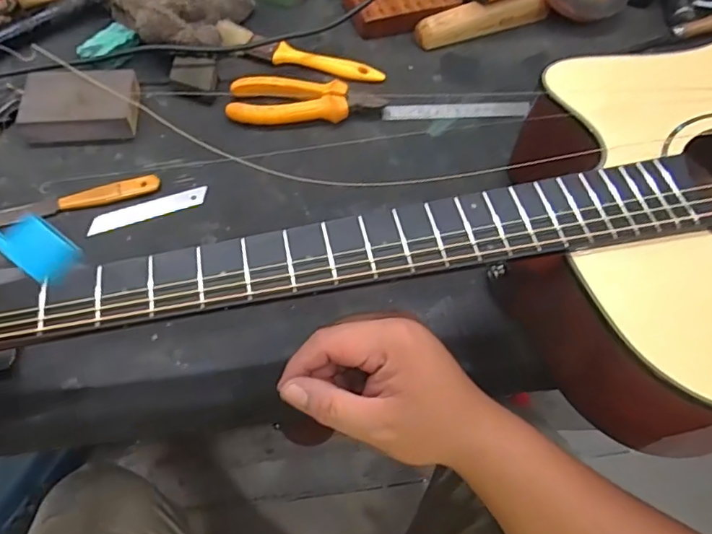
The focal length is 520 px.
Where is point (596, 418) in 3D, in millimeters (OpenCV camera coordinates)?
(166, 106, 371)

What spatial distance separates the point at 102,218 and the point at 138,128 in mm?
107

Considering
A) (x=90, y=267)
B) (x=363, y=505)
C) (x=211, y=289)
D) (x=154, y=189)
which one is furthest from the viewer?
(x=363, y=505)

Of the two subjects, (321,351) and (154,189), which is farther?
(154,189)

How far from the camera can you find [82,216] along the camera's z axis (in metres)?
0.441

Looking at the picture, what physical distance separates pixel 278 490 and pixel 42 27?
2.791ft

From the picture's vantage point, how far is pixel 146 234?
1.457 feet

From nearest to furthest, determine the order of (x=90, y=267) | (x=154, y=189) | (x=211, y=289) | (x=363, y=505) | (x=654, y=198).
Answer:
(x=211, y=289) → (x=654, y=198) → (x=90, y=267) → (x=154, y=189) → (x=363, y=505)

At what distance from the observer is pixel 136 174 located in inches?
18.53

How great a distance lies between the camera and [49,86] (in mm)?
486

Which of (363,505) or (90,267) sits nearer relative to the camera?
(90,267)

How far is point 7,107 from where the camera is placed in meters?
0.485

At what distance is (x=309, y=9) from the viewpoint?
2.047 feet

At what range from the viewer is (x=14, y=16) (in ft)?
1.754

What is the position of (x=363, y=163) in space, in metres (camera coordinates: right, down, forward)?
(0.006, -0.096, 0.497)

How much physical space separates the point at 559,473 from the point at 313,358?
0.560 feet

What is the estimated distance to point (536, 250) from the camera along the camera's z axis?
0.330 metres

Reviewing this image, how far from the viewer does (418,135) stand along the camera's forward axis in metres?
0.527

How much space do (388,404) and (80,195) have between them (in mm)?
328

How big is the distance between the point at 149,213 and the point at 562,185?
0.333 m

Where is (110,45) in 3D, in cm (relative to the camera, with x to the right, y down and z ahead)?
(-25.1, -22.4, 52.7)

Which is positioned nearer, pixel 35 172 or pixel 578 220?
pixel 578 220

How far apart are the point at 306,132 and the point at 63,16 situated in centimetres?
30.2
